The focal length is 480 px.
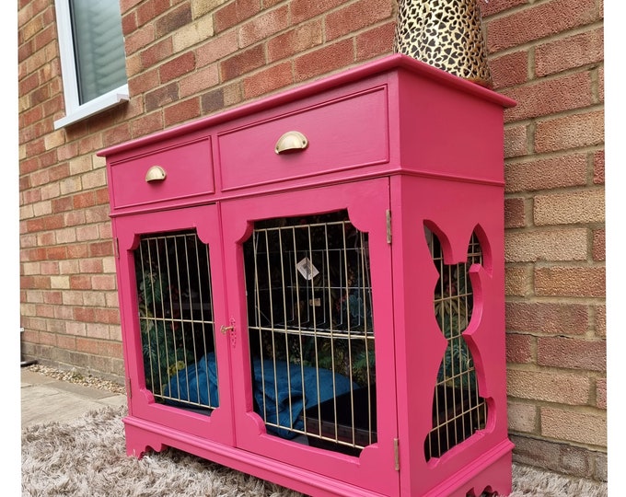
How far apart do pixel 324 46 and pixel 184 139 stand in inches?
27.0

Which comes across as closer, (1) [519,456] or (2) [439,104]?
(2) [439,104]

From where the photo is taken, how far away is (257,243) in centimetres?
147

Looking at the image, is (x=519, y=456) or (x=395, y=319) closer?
(x=395, y=319)

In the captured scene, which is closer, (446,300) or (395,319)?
(395,319)

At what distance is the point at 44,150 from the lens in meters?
3.00

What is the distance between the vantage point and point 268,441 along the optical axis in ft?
4.16

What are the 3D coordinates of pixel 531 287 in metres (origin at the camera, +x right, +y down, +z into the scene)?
(0.61, 0.11, 1.35)

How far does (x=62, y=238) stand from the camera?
2.96 meters

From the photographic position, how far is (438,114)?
1057mm

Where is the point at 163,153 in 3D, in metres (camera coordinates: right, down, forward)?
(-0.45, -0.29, 1.46)

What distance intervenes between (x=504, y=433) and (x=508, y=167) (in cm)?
73

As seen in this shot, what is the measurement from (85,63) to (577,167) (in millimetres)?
2681

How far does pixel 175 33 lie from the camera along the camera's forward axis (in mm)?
2215

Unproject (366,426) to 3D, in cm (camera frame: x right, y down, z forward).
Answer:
(13, 44, 120)

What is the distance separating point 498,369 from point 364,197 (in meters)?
0.62

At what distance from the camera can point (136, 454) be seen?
5.41 ft

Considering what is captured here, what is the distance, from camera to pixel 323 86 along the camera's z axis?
1060 mm

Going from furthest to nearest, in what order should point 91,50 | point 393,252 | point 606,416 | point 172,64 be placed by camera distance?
point 91,50, point 172,64, point 606,416, point 393,252

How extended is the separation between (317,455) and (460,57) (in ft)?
3.37

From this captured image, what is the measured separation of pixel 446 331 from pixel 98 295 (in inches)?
82.0

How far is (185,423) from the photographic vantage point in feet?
4.89

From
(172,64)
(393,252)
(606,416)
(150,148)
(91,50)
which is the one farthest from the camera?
(91,50)
